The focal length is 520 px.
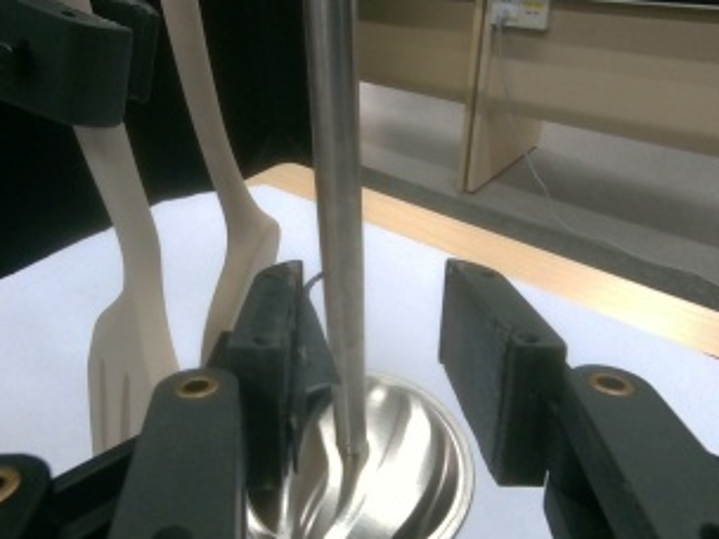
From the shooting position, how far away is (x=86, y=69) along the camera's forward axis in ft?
0.338

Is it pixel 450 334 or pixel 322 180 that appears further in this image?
pixel 322 180

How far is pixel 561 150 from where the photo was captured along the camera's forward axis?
229.9cm

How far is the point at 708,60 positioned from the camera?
1353mm

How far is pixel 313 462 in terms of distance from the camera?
31.5 centimetres

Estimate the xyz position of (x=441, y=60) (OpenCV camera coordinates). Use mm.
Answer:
(274, -714, 1764)

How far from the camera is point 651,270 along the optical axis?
161.1 cm

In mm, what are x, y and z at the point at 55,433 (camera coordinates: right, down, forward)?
(-206, 111, 334)

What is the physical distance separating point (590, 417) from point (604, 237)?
1.871 meters

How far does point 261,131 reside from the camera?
4.990 feet

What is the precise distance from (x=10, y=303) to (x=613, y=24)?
1575 mm

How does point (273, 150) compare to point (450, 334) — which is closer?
point (450, 334)

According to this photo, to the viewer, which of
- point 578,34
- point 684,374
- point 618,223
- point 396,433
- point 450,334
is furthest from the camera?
point 618,223

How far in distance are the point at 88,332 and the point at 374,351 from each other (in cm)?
23.7

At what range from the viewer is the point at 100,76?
0.106 m

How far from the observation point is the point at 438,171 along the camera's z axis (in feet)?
7.097

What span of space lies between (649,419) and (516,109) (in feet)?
5.997

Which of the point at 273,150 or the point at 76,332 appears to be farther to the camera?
the point at 273,150

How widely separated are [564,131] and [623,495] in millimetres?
2666

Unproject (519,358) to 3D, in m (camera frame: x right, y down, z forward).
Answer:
(0.023, 0.013, 0.075)

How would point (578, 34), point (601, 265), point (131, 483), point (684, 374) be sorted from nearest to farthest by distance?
point (131, 483) < point (684, 374) < point (578, 34) < point (601, 265)

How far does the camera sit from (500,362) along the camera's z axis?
77 mm

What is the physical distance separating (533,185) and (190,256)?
1791 millimetres
